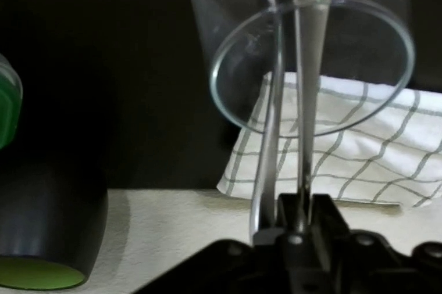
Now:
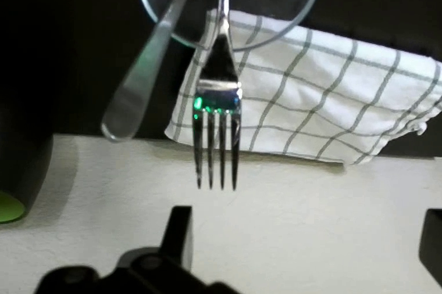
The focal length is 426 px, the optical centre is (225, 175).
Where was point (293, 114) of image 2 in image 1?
[350, 163]
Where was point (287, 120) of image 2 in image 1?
[343, 169]
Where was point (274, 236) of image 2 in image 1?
hidden
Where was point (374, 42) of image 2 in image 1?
[437, 91]
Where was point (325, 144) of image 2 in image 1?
[382, 188]
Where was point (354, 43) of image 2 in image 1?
[416, 94]
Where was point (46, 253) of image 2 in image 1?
out of view
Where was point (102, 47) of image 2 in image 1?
[155, 112]
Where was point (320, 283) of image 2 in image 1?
out of view
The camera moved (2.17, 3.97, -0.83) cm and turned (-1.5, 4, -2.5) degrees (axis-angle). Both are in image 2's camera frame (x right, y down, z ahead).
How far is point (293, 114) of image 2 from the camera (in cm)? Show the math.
Match in image 1: (350, 163)
Lens distortion: small
With the camera's turn undone = (350, 163) rotated by (1.5, -4, 2.5) degrees = (319, 157)
Disparity in y = 157 - 114 = 43 px
Pixels from centre = 157 - 175 = -18 px
Depth = (focal length × move down - pixels from centre × move ahead) / disparity = (426 × 3.97 - (-18) × (-0.83)) / 43 = (1691.22 - 14.94) / 43 = 1676.28 / 43 = 39.0 cm
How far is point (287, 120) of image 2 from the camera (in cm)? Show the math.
Match in image 1: (343, 169)
Lens distortion: small
With the camera's turn undone = (343, 169) rotated by (1.5, -4, 2.5) degrees = (312, 162)
Disparity in y = 162 - 120 = 42 px
Pixels from centre = 162 - 175 = -13 px
Depth = (focal length × move down - pixels from centre × move ahead) / disparity = (426 × 3.97 - (-13) × (-0.83)) / 42 = (1691.22 - 10.79) / 42 = 1680.43 / 42 = 40.0 cm
